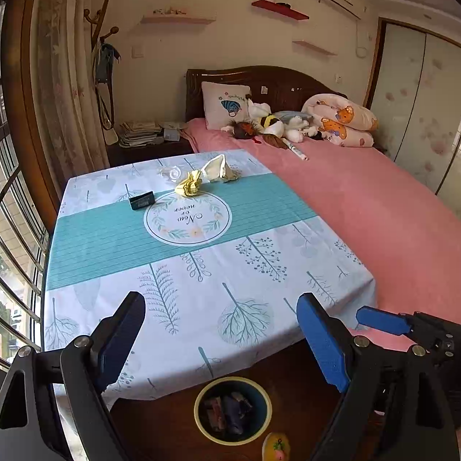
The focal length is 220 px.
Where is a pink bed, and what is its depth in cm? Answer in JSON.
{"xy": [374, 207], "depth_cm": 90.5}
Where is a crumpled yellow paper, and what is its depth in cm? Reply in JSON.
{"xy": [189, 184], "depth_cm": 54.9}
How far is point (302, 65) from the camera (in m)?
1.566
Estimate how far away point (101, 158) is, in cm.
109.7
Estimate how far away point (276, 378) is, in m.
0.817
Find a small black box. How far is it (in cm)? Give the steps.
Location: (142, 200)
Edges: (130, 205), (154, 197)
Span in the image = √((154 - 130)² + (205 - 197)²) = 25 px
Physical span ≈ 6.1 cm
Distance from the camera = focal length × physical span / span in the image = 220 × 6.1 / 25 = 53.7 cm
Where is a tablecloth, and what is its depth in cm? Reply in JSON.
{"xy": [175, 287], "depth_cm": 37.8}
